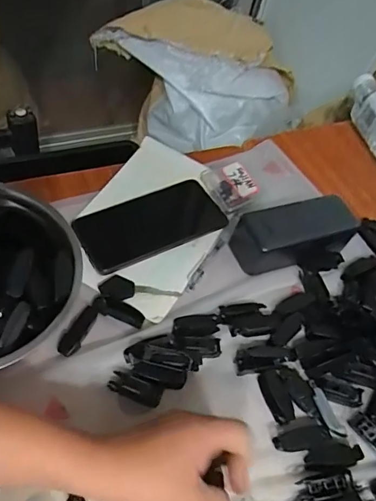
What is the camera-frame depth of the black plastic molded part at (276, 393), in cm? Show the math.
Edges: (265, 370), (289, 422)
Physical span parallel to the image plane: about 5.5 cm
Span in the image = sqrt((289 - 265)^2 + (422 - 370)^2) = 57 px
Focal length: about 430 px
Distance from the camera = focal length * physical span / span in the image = 430 * 5.5 / 57 = 41.5 cm
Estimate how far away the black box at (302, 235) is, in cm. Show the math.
Edges: (231, 252), (359, 223)
Physical span parallel to the image plane: about 14.5 cm
Span in the image = sqrt((359 - 231)^2 + (252 - 223)^2) = 131 px
Distance from the camera = focal length * physical span / span in the image = 430 * 14.5 / 131 = 47.6 cm
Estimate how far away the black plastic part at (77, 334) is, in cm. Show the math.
Edges: (94, 306), (61, 355)
Physical span parallel to the image plane: about 5.7 cm
Span in the image = sqrt((94 - 61)^2 + (355 - 306)^2) = 59 px
Distance from the camera = focal length * physical span / span in the image = 430 * 5.7 / 59 = 41.5 cm
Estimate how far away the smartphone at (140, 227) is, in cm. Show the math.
Edges: (83, 251), (213, 199)
Physical span parallel to the image plane: about 15.9 cm
Span in the image = sqrt((213 - 83)^2 + (251 - 199)^2) = 140 px
Distance from the camera = focal length * physical span / span in the image = 430 * 15.9 / 140 = 48.8 cm
